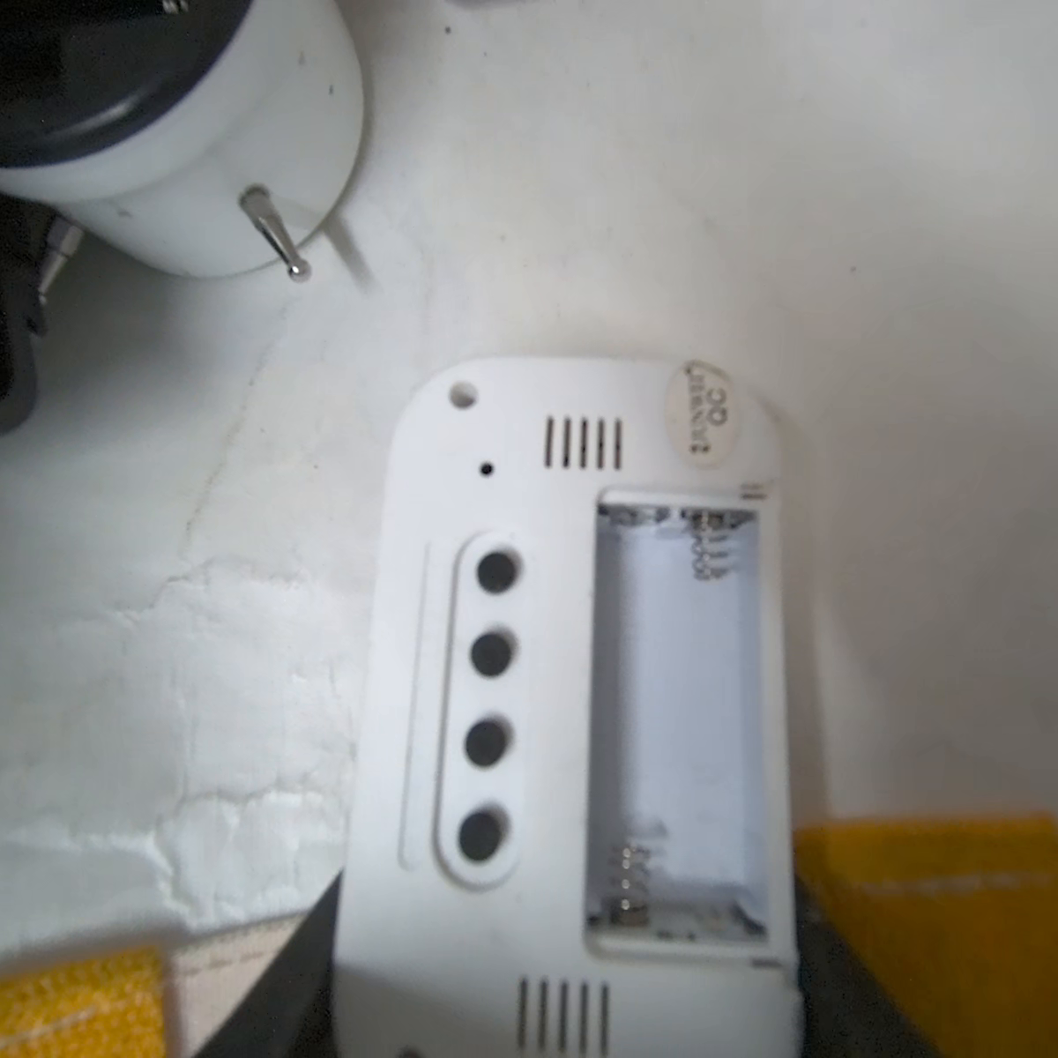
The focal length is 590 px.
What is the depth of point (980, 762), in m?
0.097
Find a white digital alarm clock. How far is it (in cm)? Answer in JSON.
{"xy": [569, 909], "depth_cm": 7.1}
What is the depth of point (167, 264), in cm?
10.9
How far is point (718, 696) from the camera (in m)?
0.086
